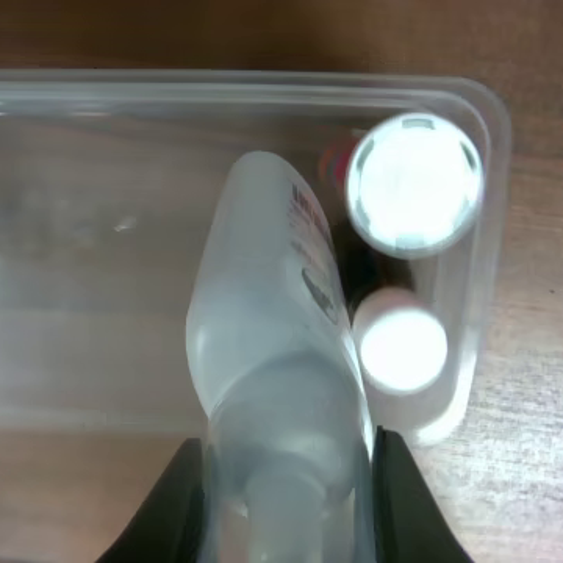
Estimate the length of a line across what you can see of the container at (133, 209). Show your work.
Physical size ≈ 22.0 cm
Opposite edges: (130, 438), (135, 72)
Size in the image = sqrt((135 - 130)^2 + (438 - 72)^2) = 366 px
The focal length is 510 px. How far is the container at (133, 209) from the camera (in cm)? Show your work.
Depth = focal length * physical size / size in the image = 510 * 22.0 / 366 = 30.7 cm
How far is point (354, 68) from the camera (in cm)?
25.6
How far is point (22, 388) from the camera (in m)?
0.323
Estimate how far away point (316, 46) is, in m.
0.254
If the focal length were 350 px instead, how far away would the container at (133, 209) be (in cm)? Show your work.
Depth = focal length * physical size / size in the image = 350 * 22.0 / 366 = 21.0 cm
